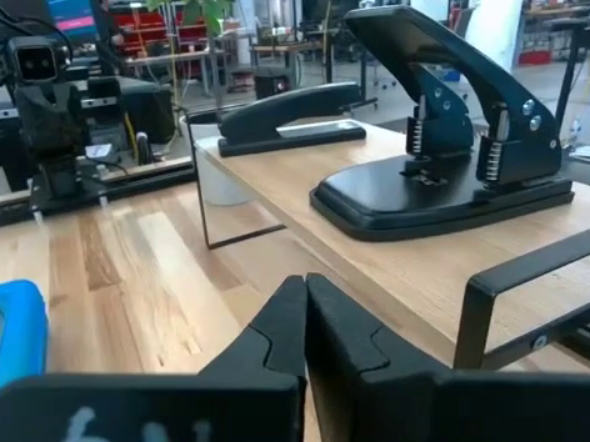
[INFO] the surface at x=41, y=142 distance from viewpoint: 612 mm
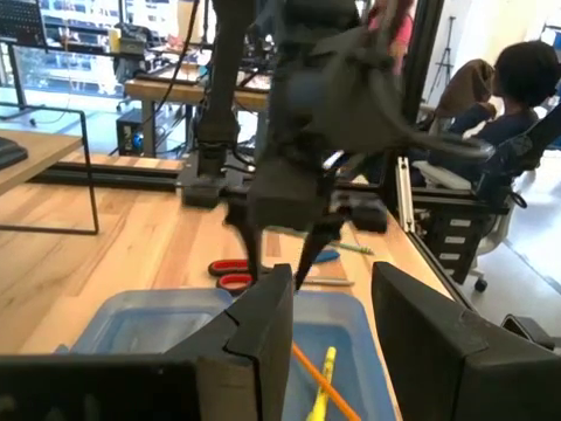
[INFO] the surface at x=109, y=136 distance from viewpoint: 3339 mm
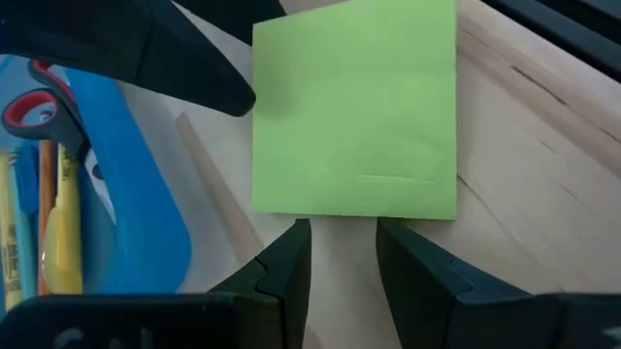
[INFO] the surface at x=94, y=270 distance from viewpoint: 169 mm
